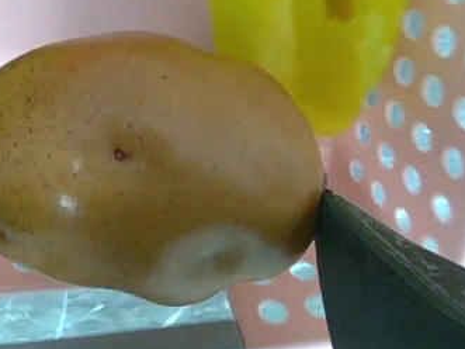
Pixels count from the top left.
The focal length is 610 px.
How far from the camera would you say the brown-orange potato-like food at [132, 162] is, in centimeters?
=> 11.3
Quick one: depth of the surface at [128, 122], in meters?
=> 0.113
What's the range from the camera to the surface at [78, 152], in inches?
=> 4.4
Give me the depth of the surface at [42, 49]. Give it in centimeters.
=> 12.2
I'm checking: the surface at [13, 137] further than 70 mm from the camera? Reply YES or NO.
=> YES.
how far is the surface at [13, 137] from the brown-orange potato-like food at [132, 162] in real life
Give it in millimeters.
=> 25
